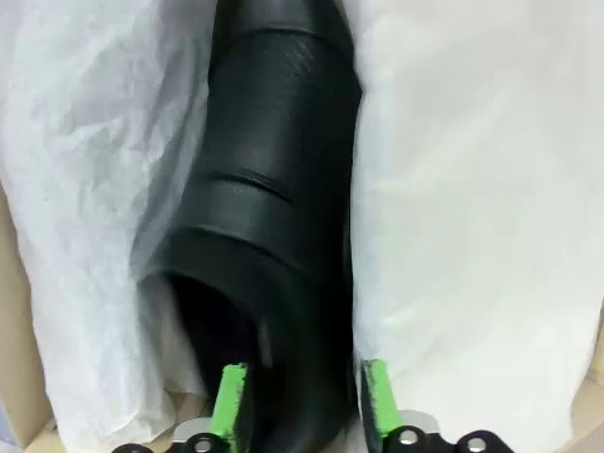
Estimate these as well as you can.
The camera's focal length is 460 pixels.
How far is the spot at 235,274 from me, looking through this camera?
A. 5.8 in
B. 2.7 in
A
Which lies at a shorter distance from the camera: the spot at 259,256 or the spot at 10,378?
A. the spot at 10,378
B. the spot at 259,256
B
Need depth of the spot at 266,126 from the camera.
A. 6.1 in
B. 3.4 in
A
Work out how far the spot at 11,355 is from the camera's viewpoint.
A. 8.4 in
B. 4.1 in
A
Say the depth of the spot at 578,310.
A. 3.3 in
B. 7.0 in
B
Where along the depth axis is the spot at 304,80, counting from the camera?
A. 12.0 in
B. 6.1 in
B
Give me the direct distance from the spot at 304,80 to the spot at 578,310.
A. 12.9 in
B. 6.0 in
C. 2.7 in
B
how far the spot at 266,126 from the spot at 11,355
A. 16.5 in
B. 3.5 in
C. 7.6 in
D. 35.9 in
C
